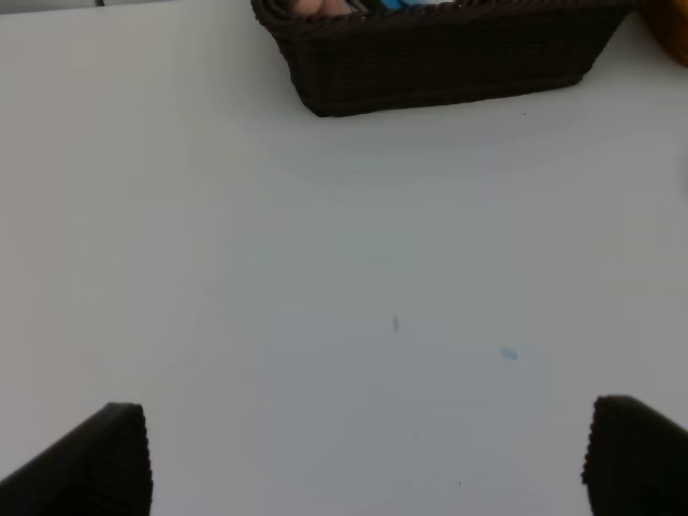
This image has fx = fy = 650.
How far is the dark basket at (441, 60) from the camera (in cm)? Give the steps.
Actual size ≈ 21.8 cm
Edge pixels: (284, 58), (596, 58)
Apparent size = 596 − 284 = 312 px
Depth = focal length × actual size ÷ apparent size = 650 × 21.8 ÷ 312 = 45.4 cm
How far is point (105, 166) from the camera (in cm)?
46.1
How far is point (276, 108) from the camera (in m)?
0.495
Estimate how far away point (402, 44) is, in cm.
40.8
